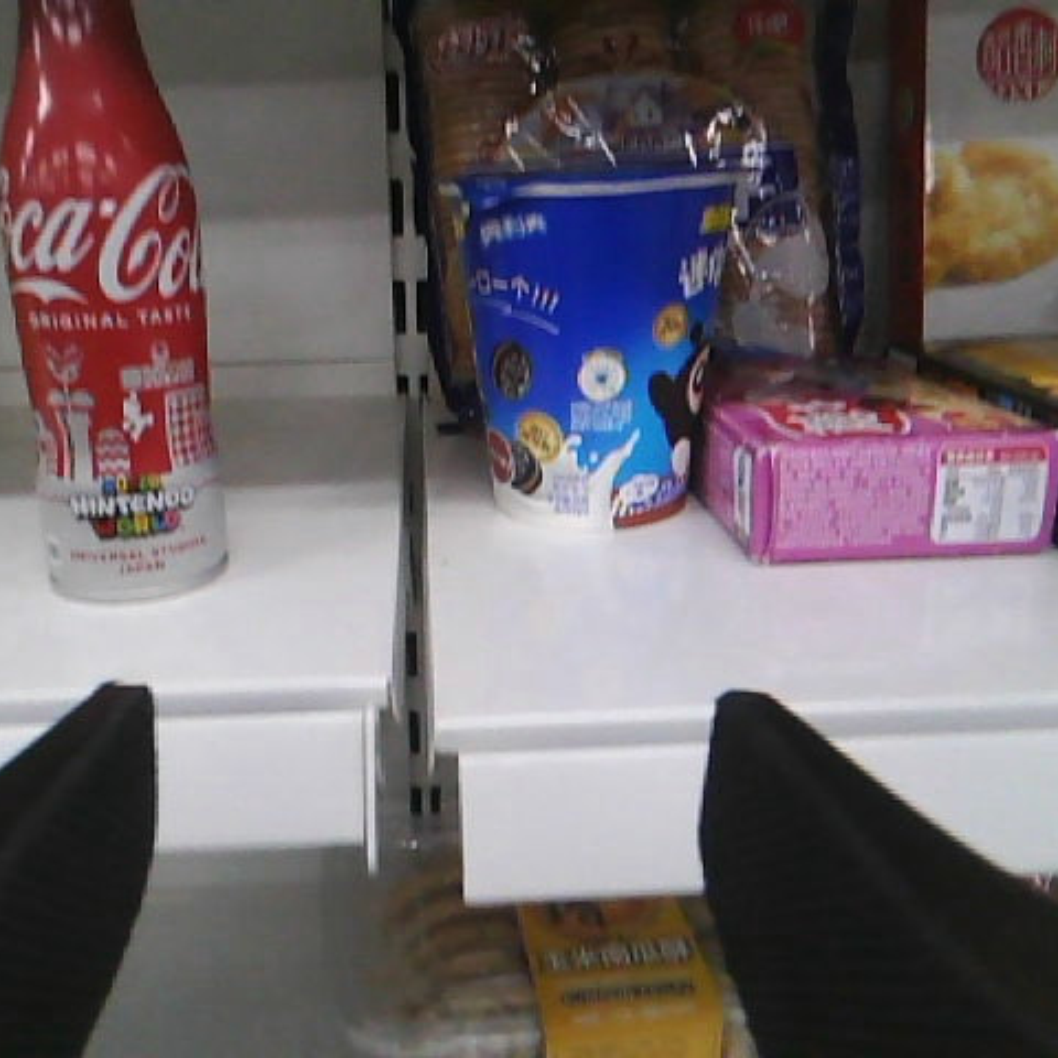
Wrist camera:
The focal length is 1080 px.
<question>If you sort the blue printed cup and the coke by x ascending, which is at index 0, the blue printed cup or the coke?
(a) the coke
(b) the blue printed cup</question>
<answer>a</answer>
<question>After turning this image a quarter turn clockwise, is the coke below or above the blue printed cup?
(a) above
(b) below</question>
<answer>a</answer>
